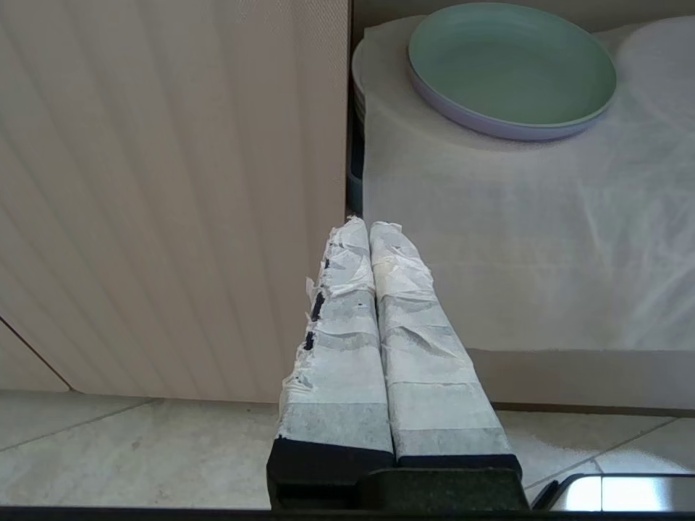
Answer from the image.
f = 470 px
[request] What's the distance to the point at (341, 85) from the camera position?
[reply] 30.0cm.
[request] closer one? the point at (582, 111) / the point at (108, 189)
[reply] The point at (108, 189).
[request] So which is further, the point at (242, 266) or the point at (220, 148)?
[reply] The point at (242, 266).
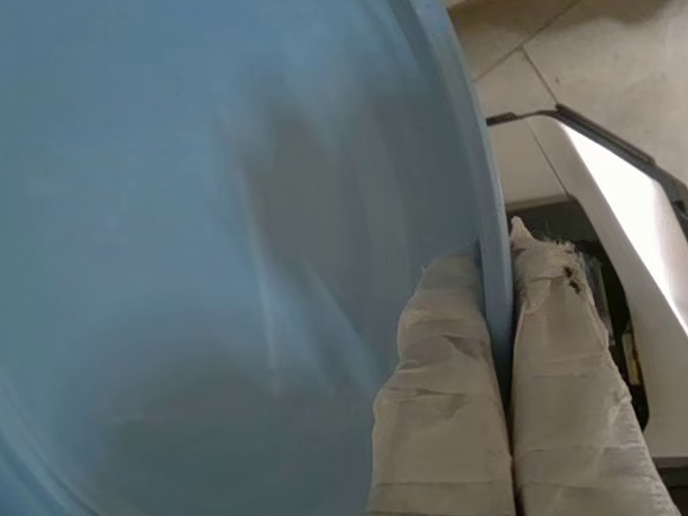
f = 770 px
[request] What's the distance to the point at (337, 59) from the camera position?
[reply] 14.9cm.
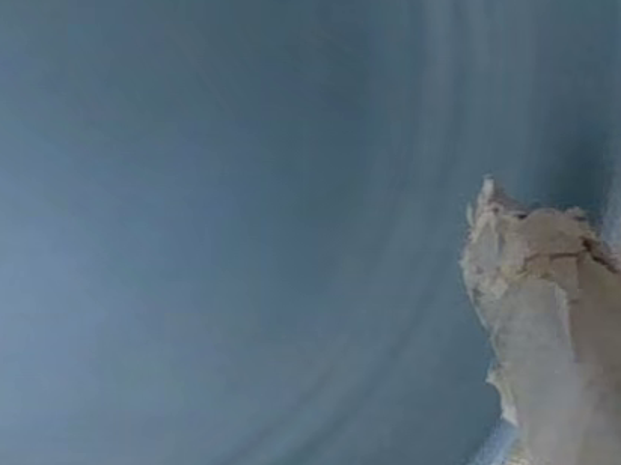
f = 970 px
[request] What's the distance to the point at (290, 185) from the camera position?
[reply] 14.4cm.
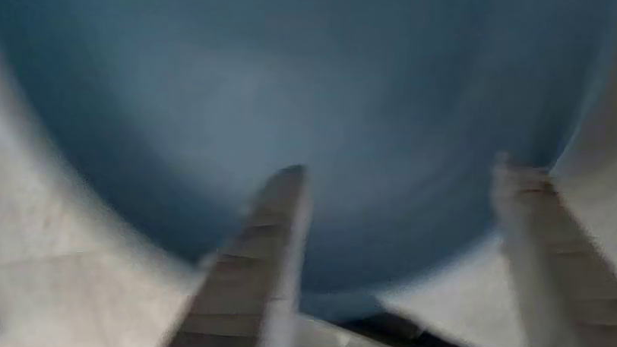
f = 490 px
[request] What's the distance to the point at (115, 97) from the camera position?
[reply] 16.9cm.
